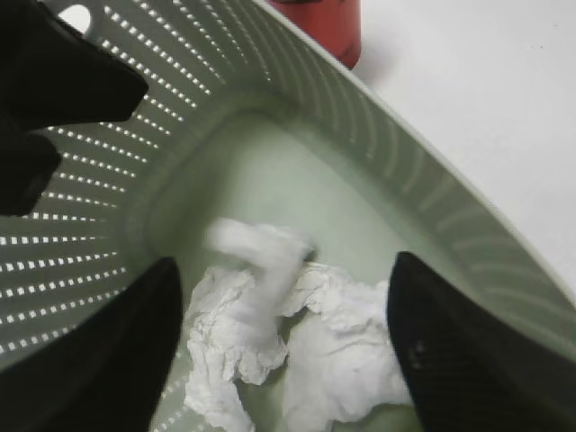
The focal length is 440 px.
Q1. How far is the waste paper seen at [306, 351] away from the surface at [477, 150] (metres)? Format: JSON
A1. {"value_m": 0.154}

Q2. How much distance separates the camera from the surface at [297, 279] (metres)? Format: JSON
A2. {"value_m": 0.261}

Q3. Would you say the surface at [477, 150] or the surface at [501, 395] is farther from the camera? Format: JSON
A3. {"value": "surface at [477, 150]"}

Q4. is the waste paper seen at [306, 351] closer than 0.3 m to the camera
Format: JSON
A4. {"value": true}

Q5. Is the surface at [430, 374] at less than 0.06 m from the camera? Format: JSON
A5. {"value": false}

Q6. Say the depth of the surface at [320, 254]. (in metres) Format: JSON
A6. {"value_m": 0.269}

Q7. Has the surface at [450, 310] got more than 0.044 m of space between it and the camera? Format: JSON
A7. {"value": true}

